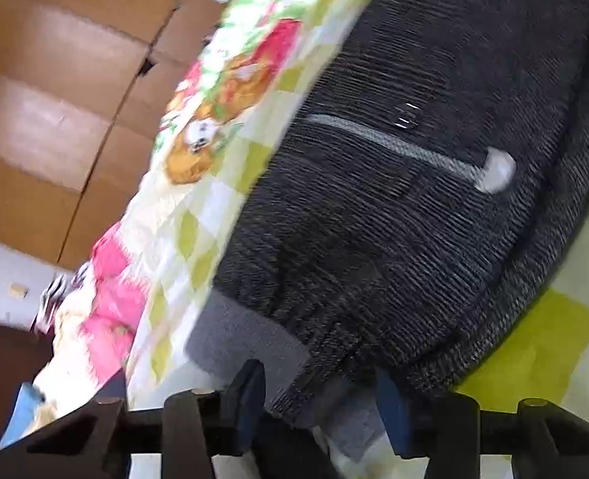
Do you think point [549, 207] or point [386, 180] is closer to the camera? Answer in a sentence. -> Point [549, 207] is closest.
Camera distance of point [220, 65]? Use millimetres. Tell me briefly. -> 941 millimetres, roughly.
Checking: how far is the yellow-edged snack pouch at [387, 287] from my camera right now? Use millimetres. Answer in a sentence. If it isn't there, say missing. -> missing
